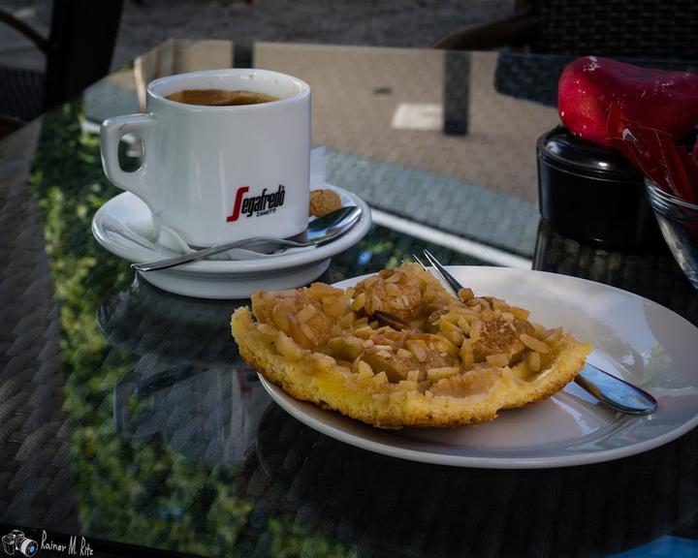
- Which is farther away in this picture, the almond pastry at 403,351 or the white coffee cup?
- The white coffee cup
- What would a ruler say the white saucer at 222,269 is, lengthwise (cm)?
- 13.2 centimetres
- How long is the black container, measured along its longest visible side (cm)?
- 8.7 centimetres
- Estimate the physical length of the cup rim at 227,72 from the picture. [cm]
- 8.5 centimetres
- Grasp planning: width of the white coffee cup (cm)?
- 10.5 centimetres
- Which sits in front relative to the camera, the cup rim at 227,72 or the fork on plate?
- The fork on plate
